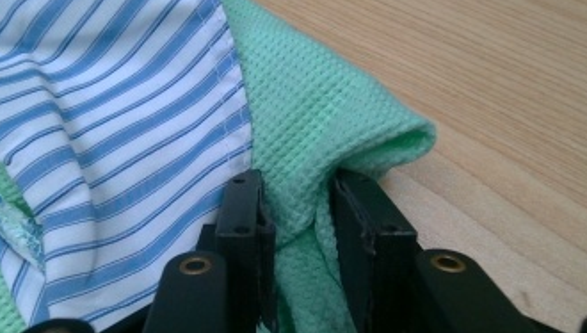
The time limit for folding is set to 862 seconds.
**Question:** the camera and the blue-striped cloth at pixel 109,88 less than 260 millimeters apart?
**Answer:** yes

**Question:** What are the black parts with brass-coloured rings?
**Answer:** gripper jaws

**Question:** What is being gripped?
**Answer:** green textured cloth

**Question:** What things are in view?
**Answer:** green cloth, blue-striped white cloth, wooden surface, black gripper jaws

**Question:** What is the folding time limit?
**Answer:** 862 seconds

